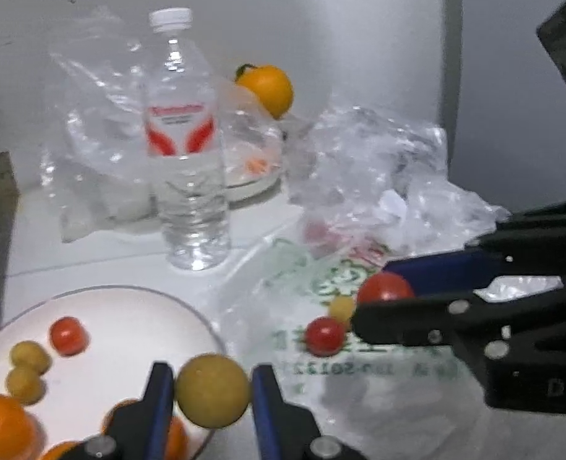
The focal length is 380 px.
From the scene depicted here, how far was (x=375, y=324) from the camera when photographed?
0.139 meters

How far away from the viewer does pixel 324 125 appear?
34.1 centimetres

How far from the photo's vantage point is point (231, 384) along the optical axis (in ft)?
0.349

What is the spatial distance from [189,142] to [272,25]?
1.547 ft

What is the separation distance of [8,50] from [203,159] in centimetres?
43.4

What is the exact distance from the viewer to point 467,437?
0.623 ft

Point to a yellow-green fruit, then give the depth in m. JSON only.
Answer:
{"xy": [212, 389], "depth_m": 0.104}

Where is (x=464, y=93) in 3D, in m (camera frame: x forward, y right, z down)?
(0.627, 0.349, -0.263)

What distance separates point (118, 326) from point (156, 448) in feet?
0.630

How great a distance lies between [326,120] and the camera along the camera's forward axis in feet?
1.122

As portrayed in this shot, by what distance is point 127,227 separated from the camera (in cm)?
40.2

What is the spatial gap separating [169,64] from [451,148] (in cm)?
83.6

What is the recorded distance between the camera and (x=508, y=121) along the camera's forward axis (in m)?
0.574

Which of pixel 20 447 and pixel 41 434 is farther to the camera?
pixel 41 434

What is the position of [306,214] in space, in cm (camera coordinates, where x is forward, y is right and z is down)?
(32.3, 2.0, -1.3)

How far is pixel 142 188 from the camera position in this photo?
37.3 cm

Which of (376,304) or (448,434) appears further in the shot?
(448,434)

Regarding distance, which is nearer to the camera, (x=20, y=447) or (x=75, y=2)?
(x=20, y=447)
